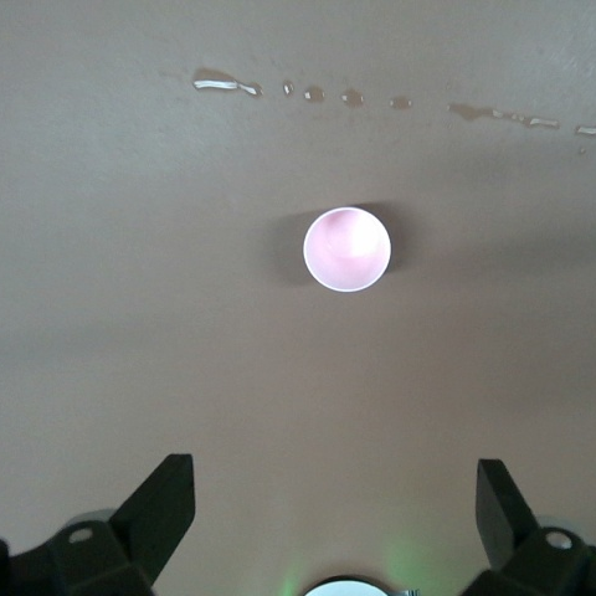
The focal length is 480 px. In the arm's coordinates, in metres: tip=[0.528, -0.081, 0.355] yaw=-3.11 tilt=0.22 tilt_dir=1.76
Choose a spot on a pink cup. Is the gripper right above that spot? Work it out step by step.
Pink cup: pixel (347, 242)
Going straight down, the gripper lands at: (343, 262)
Error right in the picture ≈ 0.005 m
Error up in the picture ≈ 0.018 m
Picture right, in the arm's axes = (cos(yaw), sin(yaw)) = (cos(-3.11), sin(-3.11)) = (-1.000, -0.032)
Picture up, in the arm's axes = (-sin(yaw), cos(yaw)) = (0.032, -1.000)
Move = error right * picture right + error up * picture up = 0.005 * (-1.000, -0.032) + 0.018 * (0.032, -1.000) = (-0.004, -0.018) m
Target = tip + move = (0.528, -0.081) + (-0.004, -0.018) = (0.524, -0.099) m
Length of the move = sqrt((-0.004)^2 + (-0.018)^2) = 0.018 m
Lined up (within 0.02 m)? 0.018 < 0.02, so yes
